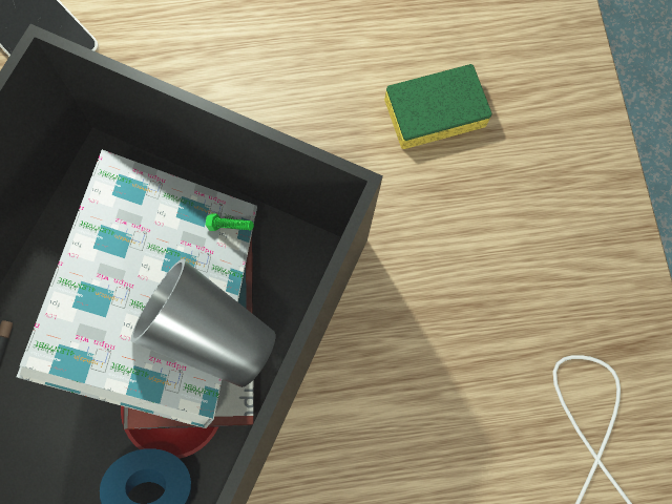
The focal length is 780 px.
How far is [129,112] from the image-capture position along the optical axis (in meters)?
0.676

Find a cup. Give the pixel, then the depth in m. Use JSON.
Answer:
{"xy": [204, 328], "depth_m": 0.538}

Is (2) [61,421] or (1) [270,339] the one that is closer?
(1) [270,339]

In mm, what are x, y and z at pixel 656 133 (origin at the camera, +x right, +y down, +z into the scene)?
(602, -222, 1467)

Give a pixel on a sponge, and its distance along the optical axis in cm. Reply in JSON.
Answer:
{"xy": [437, 106], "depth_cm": 75.6}

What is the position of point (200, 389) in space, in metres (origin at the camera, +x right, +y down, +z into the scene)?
(-0.099, 0.100, 0.571)

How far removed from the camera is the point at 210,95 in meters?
0.783

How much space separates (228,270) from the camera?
63.5cm

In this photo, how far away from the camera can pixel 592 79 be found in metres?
0.801

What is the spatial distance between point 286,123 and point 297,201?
0.114 m

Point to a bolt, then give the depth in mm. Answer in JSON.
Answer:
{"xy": [227, 223], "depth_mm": 634}

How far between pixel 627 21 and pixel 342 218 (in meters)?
1.096

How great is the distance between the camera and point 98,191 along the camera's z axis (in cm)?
62.1

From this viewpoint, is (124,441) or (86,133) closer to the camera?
(124,441)

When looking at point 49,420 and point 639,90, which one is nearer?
point 49,420

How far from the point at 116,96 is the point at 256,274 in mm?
203

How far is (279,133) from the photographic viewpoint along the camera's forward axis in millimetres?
590

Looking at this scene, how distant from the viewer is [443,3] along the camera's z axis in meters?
0.819

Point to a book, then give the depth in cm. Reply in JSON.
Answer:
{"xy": [121, 280], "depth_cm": 58.9}

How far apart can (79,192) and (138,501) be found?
0.957 ft

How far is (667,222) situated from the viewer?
1421 millimetres
